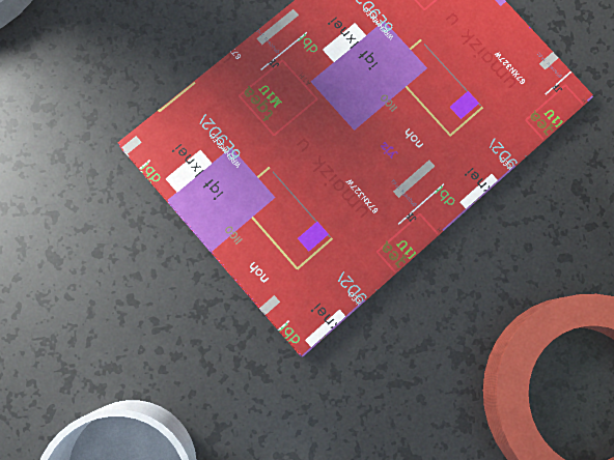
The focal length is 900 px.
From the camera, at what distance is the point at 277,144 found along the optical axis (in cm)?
50.8

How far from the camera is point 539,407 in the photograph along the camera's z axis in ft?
1.681

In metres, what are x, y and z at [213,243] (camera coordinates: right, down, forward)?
(-0.052, 0.008, 0.496)

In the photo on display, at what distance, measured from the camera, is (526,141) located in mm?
524

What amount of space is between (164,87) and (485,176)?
192mm

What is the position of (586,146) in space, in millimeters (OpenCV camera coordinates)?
(165, -50, 537)

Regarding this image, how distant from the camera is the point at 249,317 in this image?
50.2cm

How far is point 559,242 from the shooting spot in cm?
52.7

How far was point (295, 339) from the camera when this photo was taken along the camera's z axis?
49.3cm

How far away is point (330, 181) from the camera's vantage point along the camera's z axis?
1.666 feet

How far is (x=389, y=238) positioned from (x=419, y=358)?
0.069 m

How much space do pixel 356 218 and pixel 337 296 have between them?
0.150 ft

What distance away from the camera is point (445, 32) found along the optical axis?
52.8 cm

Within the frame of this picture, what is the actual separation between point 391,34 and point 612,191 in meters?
0.159

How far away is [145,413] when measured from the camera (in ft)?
1.341

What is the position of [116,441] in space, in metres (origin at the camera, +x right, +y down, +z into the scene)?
(-0.102, 0.113, 0.481)
